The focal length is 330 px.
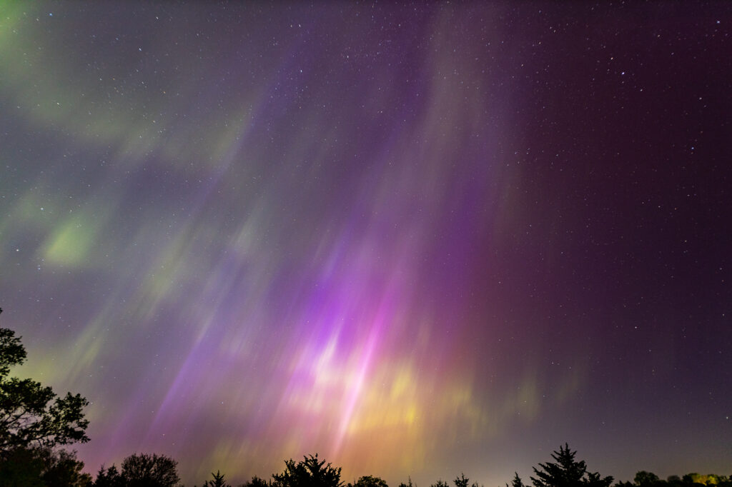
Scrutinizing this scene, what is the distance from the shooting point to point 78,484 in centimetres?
4731

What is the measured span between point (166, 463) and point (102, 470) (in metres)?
11.4

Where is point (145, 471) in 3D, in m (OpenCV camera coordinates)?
(-39.43, 40.84, 59.81)

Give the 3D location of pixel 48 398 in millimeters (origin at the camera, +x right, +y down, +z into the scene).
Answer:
(-25141, 12245, 26469)

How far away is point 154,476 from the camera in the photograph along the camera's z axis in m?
59.6

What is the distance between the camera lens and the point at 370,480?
77875 mm

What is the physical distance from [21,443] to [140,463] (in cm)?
4647

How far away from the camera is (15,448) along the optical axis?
25297 millimetres

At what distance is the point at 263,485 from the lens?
2373 centimetres

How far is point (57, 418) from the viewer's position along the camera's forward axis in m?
26.8

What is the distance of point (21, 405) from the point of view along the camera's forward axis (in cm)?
2503

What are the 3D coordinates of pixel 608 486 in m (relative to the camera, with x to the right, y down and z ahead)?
(14.58, 14.62, 20.09)

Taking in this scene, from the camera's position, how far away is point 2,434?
24281 millimetres

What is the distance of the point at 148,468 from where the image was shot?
199 ft
